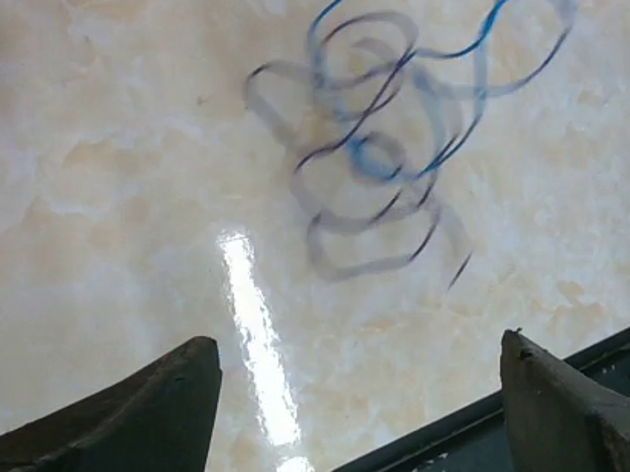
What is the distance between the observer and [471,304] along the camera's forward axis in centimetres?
36.0

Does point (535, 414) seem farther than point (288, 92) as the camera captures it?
No

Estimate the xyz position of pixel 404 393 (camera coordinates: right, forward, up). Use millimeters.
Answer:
(51, 330, -89)

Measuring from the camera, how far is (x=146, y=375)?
0.115 metres

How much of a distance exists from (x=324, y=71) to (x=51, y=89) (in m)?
0.138

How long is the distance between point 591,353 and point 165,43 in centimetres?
33.8

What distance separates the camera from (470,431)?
1.142 ft

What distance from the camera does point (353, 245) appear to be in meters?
0.326

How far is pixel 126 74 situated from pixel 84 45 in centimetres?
2.0

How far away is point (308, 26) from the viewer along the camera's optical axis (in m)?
0.329

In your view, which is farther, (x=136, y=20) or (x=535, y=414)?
(x=136, y=20)

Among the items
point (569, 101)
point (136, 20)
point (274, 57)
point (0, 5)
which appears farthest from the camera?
point (569, 101)

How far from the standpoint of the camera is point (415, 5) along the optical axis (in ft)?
1.205

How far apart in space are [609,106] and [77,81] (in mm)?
375

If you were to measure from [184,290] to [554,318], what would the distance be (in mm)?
252

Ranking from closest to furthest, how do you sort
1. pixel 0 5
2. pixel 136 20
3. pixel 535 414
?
pixel 535 414
pixel 0 5
pixel 136 20

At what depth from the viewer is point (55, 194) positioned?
26.0 cm

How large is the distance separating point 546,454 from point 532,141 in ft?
1.093

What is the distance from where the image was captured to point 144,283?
0.272 metres

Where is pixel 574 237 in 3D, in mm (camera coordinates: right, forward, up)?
(184, 412, -1)

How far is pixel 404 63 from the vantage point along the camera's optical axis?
358 mm

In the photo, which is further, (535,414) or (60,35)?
(60,35)

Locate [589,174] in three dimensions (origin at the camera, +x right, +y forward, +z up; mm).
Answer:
(201, 428, 45)
